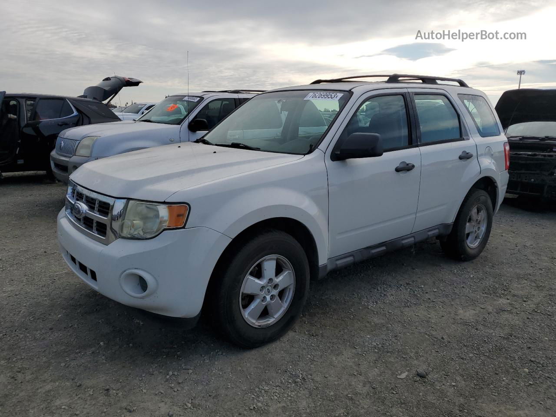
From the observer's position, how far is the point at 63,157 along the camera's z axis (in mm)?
6578

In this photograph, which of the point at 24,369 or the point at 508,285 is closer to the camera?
the point at 24,369

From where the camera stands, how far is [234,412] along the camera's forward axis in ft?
7.91

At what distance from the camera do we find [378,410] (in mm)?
2447

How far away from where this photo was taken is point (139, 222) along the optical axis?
8.45 feet

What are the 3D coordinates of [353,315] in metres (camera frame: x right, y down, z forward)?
(0.61, 0.86, 3.53)

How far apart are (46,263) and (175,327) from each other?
2563mm

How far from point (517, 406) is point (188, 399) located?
1.86m

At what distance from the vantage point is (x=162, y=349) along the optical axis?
9.85ft

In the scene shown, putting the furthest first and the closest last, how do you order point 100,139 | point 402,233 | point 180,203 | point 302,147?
1. point 100,139
2. point 402,233
3. point 302,147
4. point 180,203

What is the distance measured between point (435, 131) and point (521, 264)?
1.83 meters

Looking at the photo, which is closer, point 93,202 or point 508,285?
point 93,202

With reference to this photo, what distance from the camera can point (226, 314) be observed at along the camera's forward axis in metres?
2.74

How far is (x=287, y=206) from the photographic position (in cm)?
292

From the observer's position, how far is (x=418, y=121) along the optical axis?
158 inches

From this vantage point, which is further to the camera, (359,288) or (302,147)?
(359,288)

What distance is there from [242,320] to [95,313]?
1360mm

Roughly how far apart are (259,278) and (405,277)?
1972 mm

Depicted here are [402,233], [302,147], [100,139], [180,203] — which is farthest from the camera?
[100,139]

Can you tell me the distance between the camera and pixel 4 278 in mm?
4133

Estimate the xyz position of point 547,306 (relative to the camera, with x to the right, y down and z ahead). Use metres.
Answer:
(2.28, 0.83, 3.74)

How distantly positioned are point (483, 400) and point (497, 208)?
9.86 ft

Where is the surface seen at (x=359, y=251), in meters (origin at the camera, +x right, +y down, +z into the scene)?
(0.66, 0.35, 3.59)
